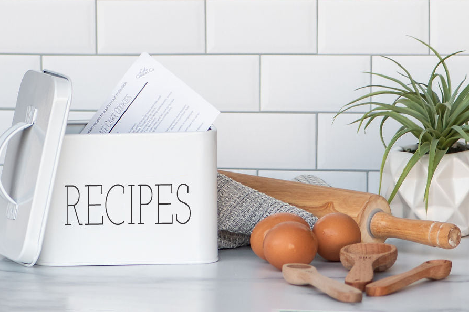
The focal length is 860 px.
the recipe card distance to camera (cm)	86.6
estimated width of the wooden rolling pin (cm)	5.3
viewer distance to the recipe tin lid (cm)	82.7
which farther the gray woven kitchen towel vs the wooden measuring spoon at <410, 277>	gray woven kitchen towel
